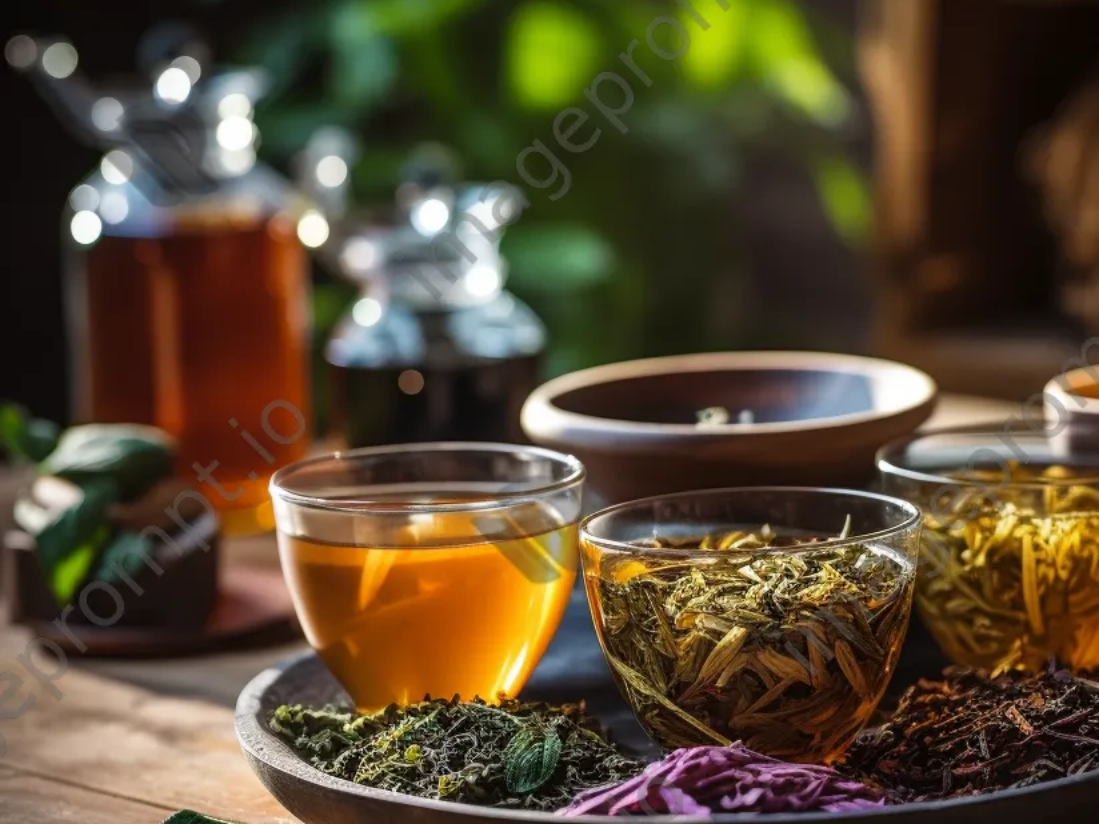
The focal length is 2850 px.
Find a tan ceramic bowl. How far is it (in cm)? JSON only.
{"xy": [763, 450], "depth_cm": 86.4}
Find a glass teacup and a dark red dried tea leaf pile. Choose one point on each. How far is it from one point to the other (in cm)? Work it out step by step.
Glass teacup: at (430, 563), depth ≈ 79.0 cm
Dark red dried tea leaf pile: at (1023, 730), depth ≈ 75.2 cm
Gap in the image plane ≈ 16.6 cm
Depth gap = 79.0 - 75.2 = 3.8 cm
Total distance = √(gap in the image plane² + depth gap²) = √(16.6² + 3.8²) = 17.0 cm
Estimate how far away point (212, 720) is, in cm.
88.3
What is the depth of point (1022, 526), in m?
0.817
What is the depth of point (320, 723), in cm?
79.3
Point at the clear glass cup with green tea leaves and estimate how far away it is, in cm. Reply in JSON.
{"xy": [754, 612], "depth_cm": 74.7}
